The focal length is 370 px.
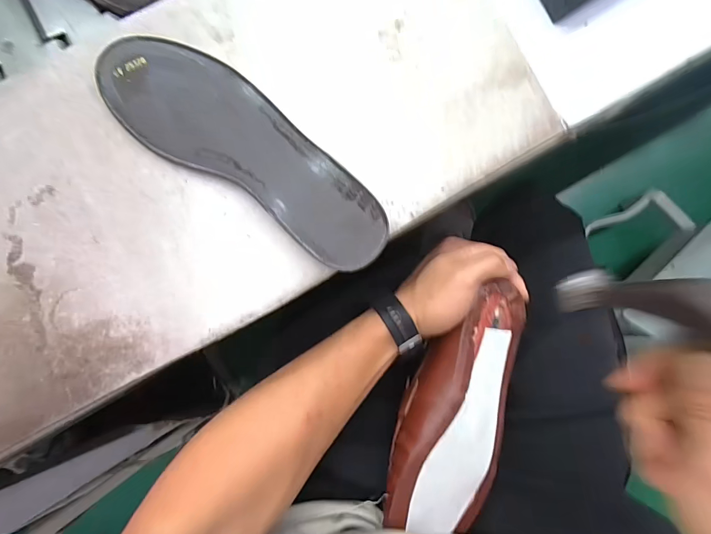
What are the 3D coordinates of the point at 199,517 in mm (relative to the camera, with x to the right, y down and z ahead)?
(-98, 158, 233)

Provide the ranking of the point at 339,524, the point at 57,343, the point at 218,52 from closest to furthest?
the point at 57,343
the point at 218,52
the point at 339,524

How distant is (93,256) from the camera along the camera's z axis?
0.260 metres

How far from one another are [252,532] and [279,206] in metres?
0.231

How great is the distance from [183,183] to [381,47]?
0.184 m

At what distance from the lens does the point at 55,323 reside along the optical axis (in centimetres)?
25.4

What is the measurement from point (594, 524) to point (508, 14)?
44.1cm

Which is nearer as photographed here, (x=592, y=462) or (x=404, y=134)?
(x=404, y=134)

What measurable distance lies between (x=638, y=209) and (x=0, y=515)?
4.197 feet

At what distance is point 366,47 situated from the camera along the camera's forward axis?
11.30 inches

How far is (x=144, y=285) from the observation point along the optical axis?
0.261 metres

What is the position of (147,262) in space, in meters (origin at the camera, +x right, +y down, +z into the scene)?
(-0.148, -0.003, 0.264)

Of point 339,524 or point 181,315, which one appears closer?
point 181,315

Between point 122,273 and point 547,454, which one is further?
point 547,454

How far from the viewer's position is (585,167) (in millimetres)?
1050

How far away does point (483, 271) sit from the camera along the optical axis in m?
0.313

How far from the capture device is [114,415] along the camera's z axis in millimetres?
547

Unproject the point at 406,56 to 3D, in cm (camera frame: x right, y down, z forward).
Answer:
(3.9, -16.3, 28.7)

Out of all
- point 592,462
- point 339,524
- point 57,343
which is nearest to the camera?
point 57,343

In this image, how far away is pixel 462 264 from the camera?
0.315 m

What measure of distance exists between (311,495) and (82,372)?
21.2 centimetres

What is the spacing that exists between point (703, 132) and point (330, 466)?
1466 mm

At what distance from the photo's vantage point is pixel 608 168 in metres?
1.065
